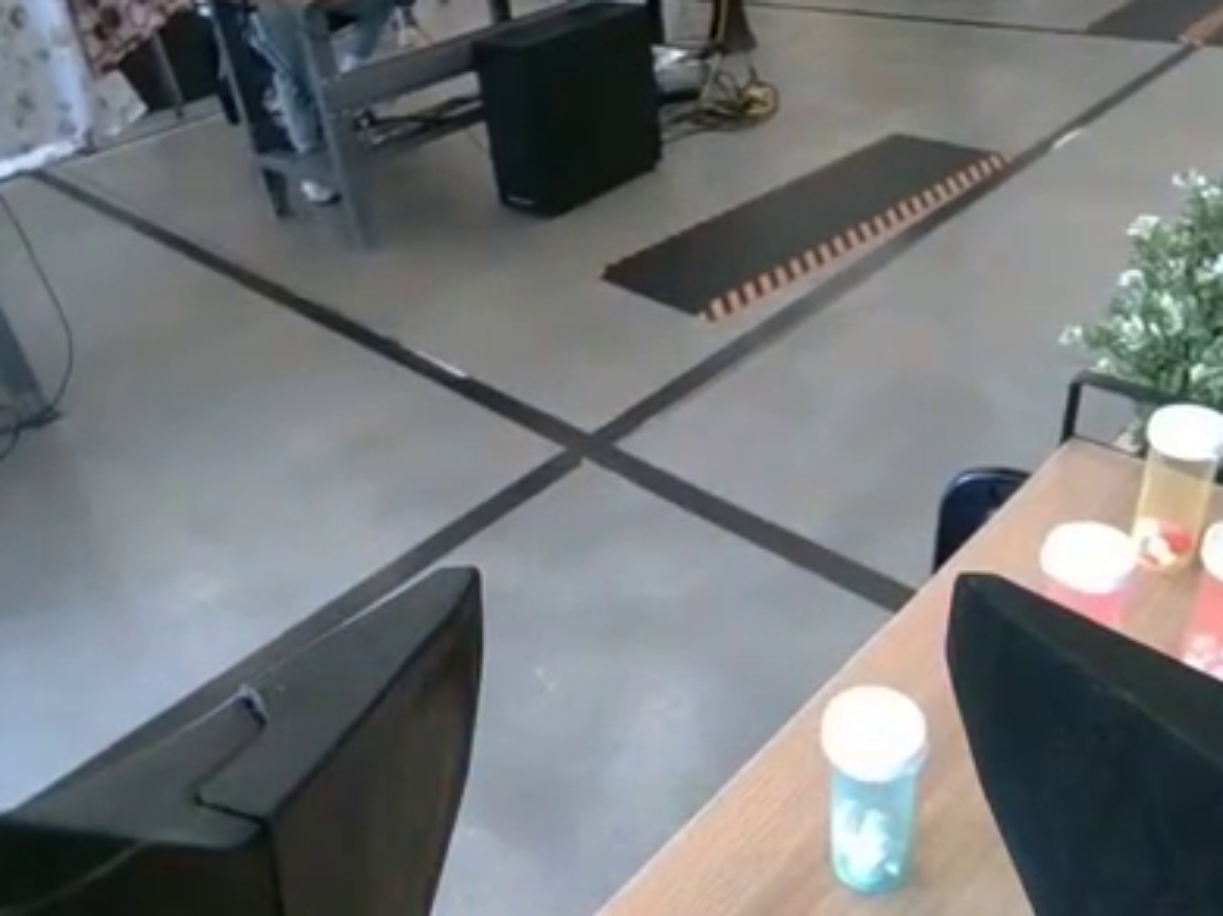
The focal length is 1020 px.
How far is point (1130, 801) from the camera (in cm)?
7.5
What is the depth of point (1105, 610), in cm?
31.7
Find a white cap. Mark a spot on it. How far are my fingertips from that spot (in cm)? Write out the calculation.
Where the fingertips would meet: at (737, 622), depth ≈ 11.0 cm
White cap: at (876, 732), depth ≈ 27.1 cm
Ahead = object depth − fingertip depth = 27.1 − 11.0 = 16.1 cm
Right of the fingertips ≈ 5.2 cm
Down from the fingertips ≈ 5.8 cm
Distance = √(ahead² + right² + down²) = √(16.1² + 5.2² + 5.8²) = 17.9 cm
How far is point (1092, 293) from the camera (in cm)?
256.2
